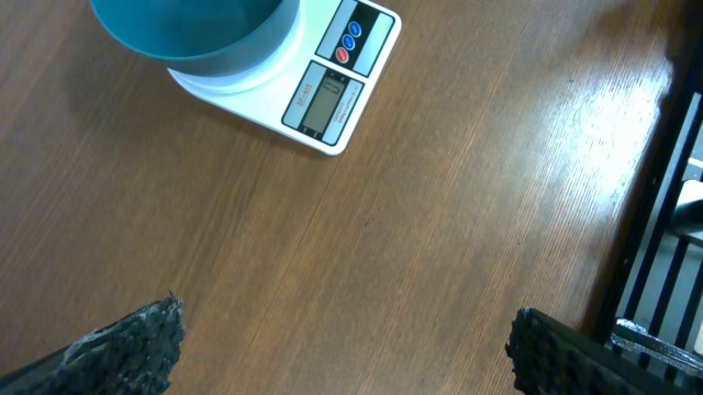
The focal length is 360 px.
How far do the fingertips need to slide left or right to match up with the scale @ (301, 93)? Report lengths in cm. No need to be exact. Answer: 5 cm to the left
10 cm forward along the gripper axis — would that still leave it short of the scale? (Y/N) Answer: Y
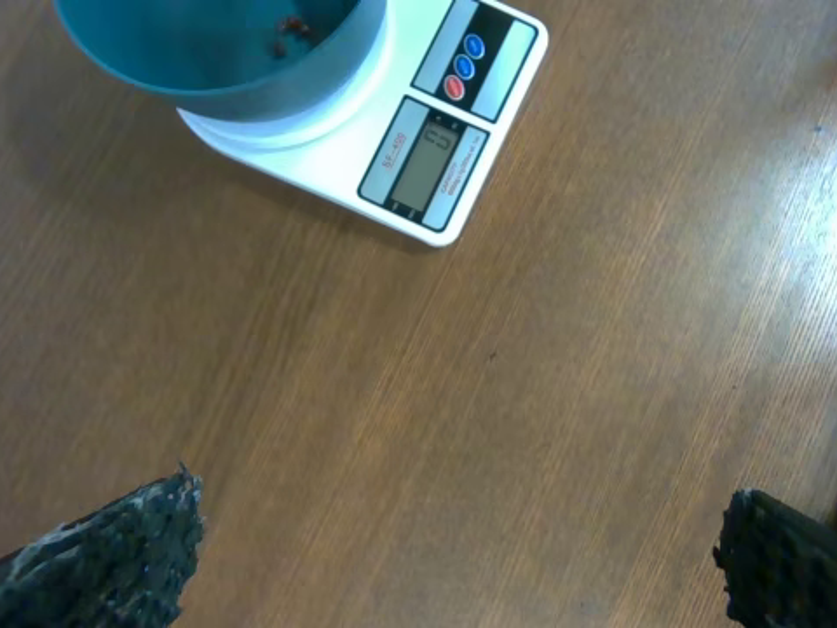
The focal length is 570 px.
How far do the fingertips need to slide left or right to match up with the display? Report lengths in cm. No need to be exact. Answer: 2 cm to the left
50 cm forward along the gripper axis — would that still leave it short of the display? (Y/N) Answer: N
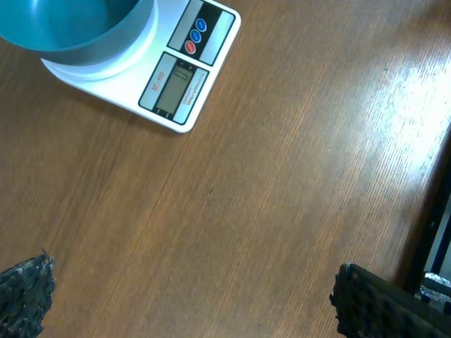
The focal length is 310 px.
How far do the fingertips need to slide left or right to match up with the scale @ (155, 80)? Report lengths in cm. No need to be exact. Answer: 5 cm to the left
10 cm forward along the gripper axis — would that still leave it short of the scale? (Y/N) Answer: Y
